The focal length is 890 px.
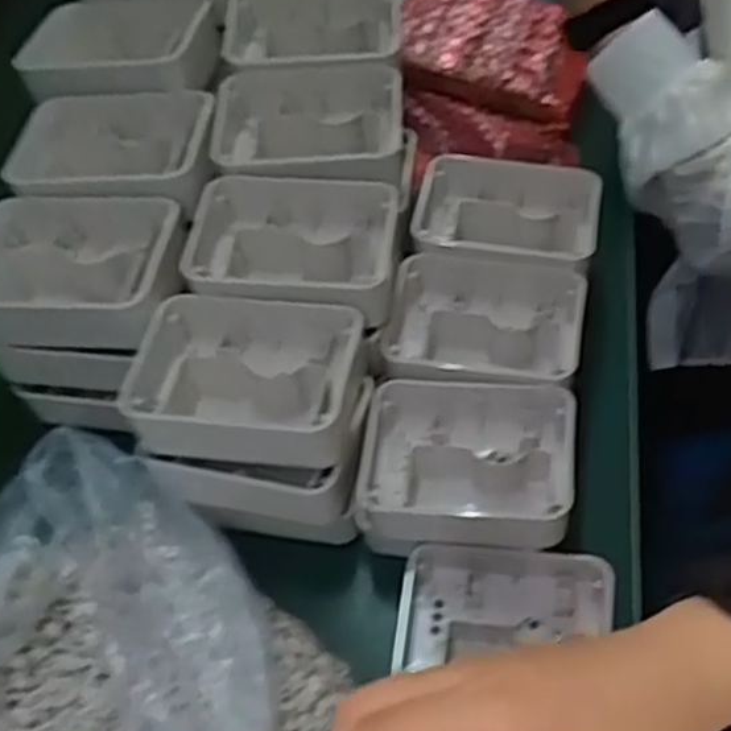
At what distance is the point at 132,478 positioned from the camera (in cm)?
56.4

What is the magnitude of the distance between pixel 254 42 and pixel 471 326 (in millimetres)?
297

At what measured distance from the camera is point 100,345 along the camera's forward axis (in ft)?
1.920

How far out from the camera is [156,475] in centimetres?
55.8

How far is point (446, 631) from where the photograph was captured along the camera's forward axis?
55.6cm

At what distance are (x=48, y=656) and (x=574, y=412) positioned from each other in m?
0.361

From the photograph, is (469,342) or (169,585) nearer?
(169,585)

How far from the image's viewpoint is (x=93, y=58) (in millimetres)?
686

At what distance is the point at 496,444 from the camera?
0.597m

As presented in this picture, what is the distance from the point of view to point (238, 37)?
2.448ft

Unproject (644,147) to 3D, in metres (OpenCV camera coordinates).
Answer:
(0.211, -0.164, 0.677)

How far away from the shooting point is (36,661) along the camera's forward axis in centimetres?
55.3

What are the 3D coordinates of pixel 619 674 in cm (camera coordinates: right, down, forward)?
(7.9, 9.6, 26.3)

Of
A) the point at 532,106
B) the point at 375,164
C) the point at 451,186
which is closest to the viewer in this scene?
the point at 375,164

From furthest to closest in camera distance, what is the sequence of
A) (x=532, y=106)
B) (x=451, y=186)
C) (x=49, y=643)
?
(x=532, y=106)
(x=451, y=186)
(x=49, y=643)

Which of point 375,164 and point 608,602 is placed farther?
point 375,164

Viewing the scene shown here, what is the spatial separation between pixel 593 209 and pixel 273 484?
1.042 ft

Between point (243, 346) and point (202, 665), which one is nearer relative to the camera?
point (202, 665)

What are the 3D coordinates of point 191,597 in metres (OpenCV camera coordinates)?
(-0.099, 0.134, 0.515)

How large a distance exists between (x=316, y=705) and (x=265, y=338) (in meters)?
0.231

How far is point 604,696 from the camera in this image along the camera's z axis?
26.0 cm

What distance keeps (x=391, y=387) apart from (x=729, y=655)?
34.3cm

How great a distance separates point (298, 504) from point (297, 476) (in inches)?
0.79
